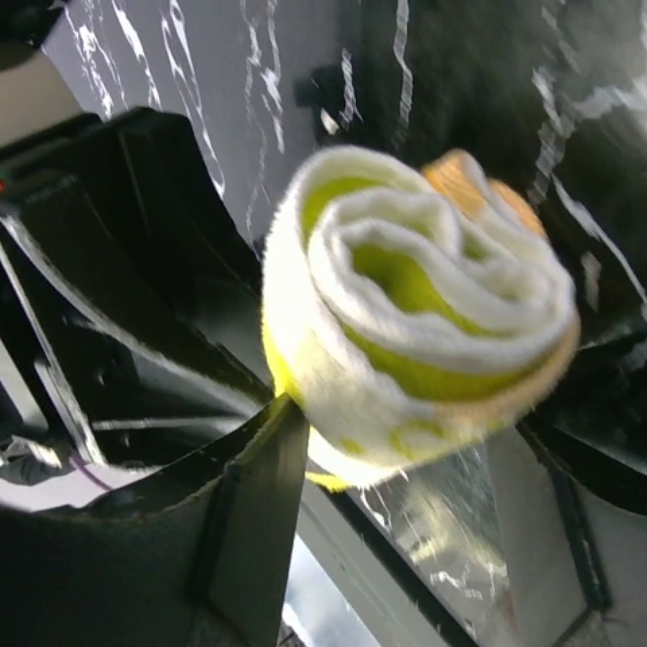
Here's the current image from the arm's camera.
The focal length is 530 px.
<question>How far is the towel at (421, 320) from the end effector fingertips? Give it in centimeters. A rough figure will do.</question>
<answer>6</answer>
